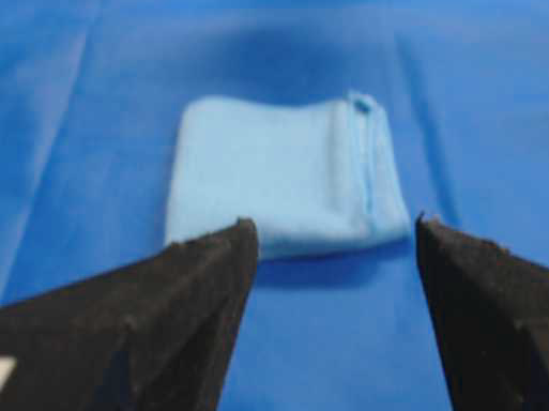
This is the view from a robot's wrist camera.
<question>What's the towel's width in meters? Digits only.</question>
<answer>0.154</answer>
